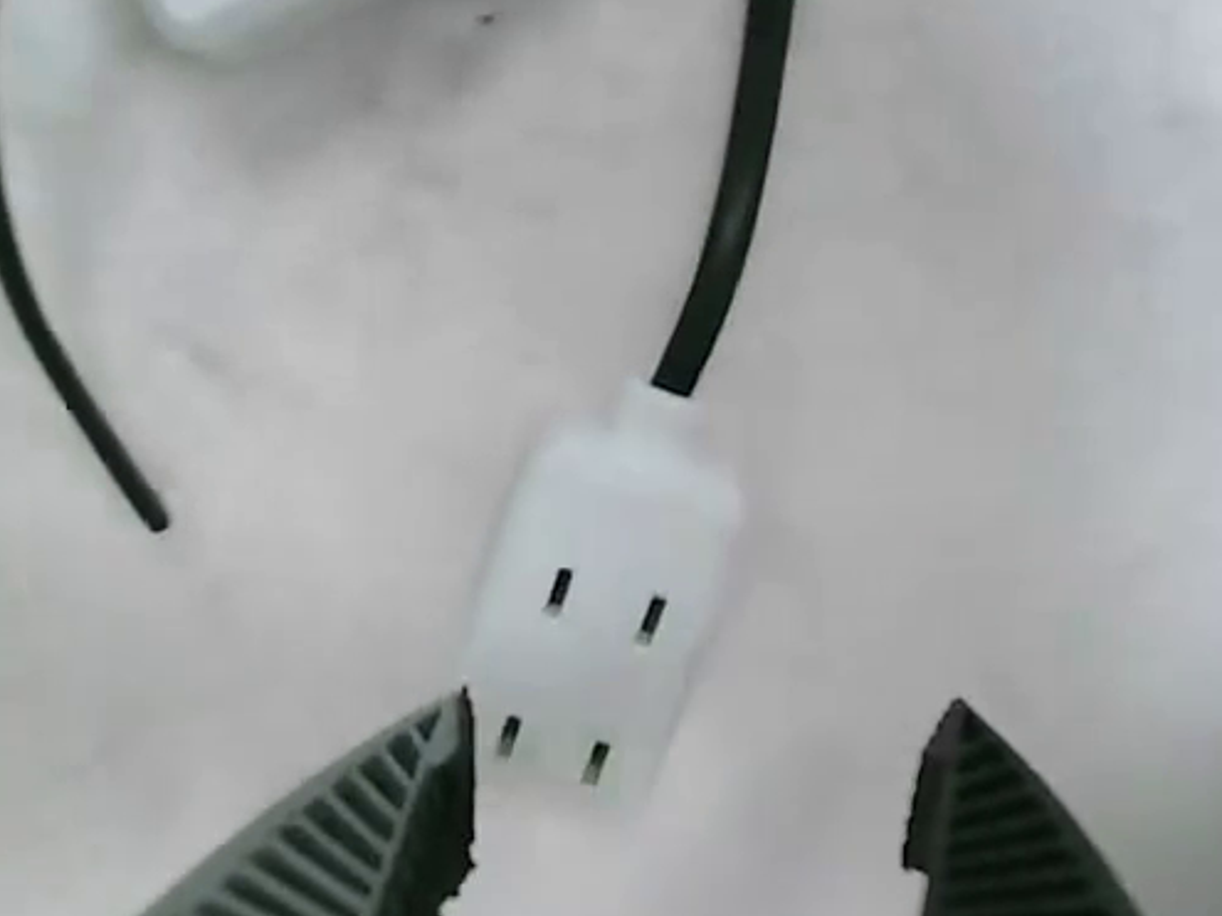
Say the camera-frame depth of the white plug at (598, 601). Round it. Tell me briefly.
16cm from the camera.
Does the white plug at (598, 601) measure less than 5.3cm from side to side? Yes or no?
yes
